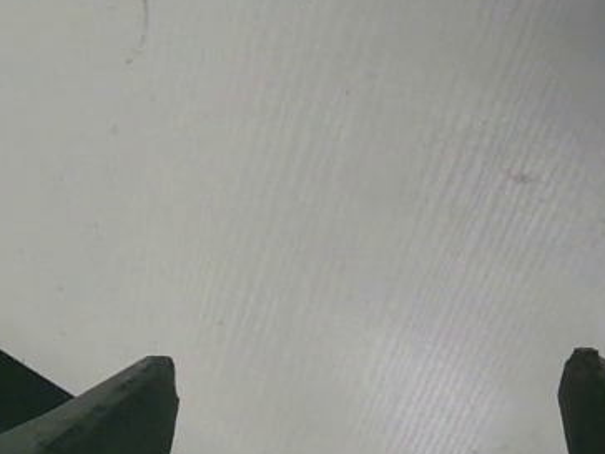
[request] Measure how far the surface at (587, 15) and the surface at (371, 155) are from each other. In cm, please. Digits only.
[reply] 8.9
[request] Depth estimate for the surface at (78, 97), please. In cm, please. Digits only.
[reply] 32.4
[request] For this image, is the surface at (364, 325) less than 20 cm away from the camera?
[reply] no
